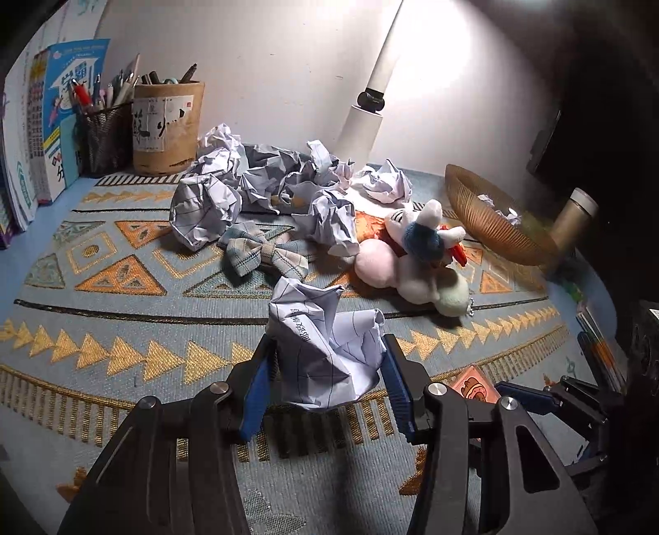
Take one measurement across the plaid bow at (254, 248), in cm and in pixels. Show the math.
True size: about 6.6 cm
Edges: (224, 247), (305, 252)
Apparent size = sqrt((305 - 224)^2 + (252 - 247)^2) = 81 px
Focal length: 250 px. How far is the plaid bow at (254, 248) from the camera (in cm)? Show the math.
Distance from the camera = focal length * true size / apparent size = 250 * 6.6 / 81 = 20.4 cm
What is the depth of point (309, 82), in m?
0.29
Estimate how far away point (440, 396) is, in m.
0.07
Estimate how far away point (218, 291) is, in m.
0.17
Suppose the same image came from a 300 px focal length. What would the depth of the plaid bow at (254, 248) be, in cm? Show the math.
Distance from the camera = focal length * true size / apparent size = 300 * 6.6 / 81 = 24.4 cm
